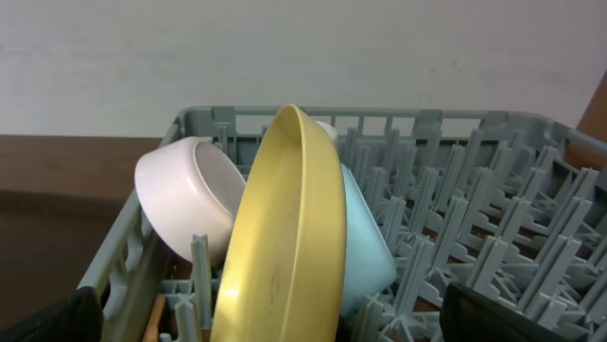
- tool tip to the yellow plate at [271, 270]: 134 millimetres
- the light-blue bowl at [369, 263] camera range: 223 millimetres
- left or right the light-blue bowl at [369, 263]: right
